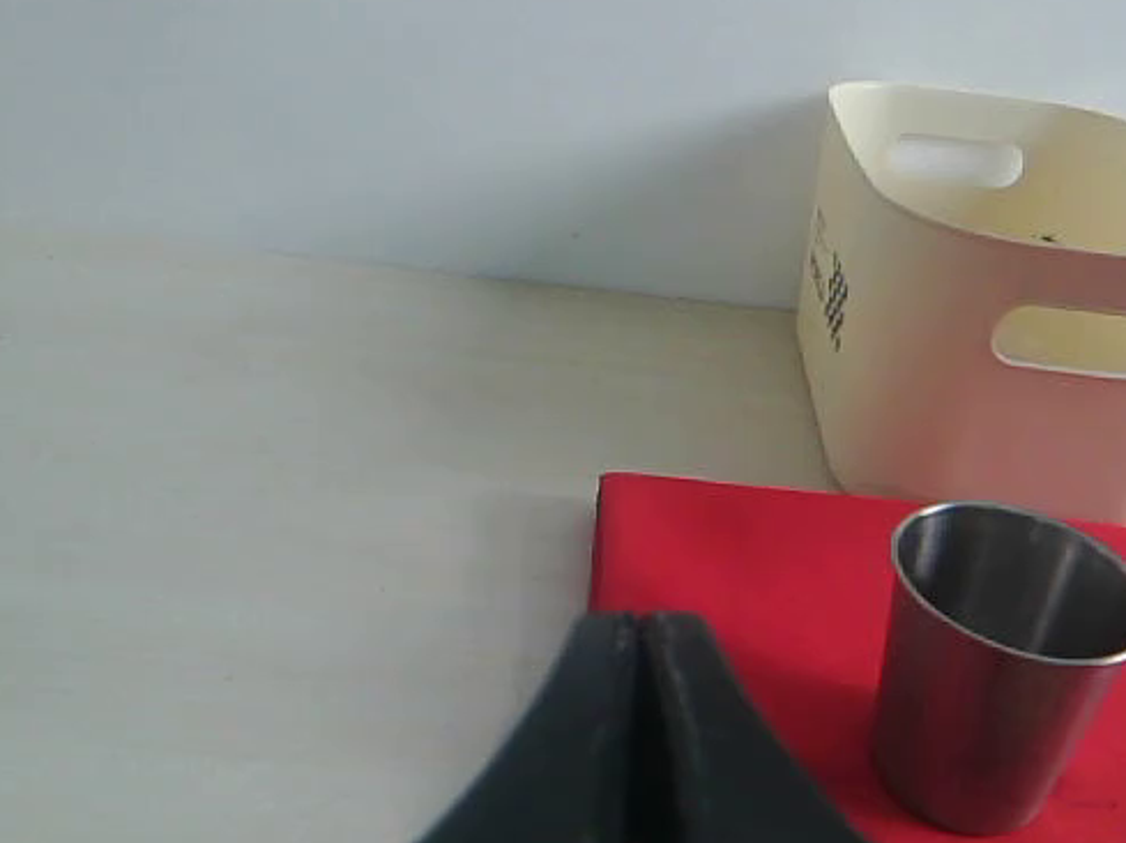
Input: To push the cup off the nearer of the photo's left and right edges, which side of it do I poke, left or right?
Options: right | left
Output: left
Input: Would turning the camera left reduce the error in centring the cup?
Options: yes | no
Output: no
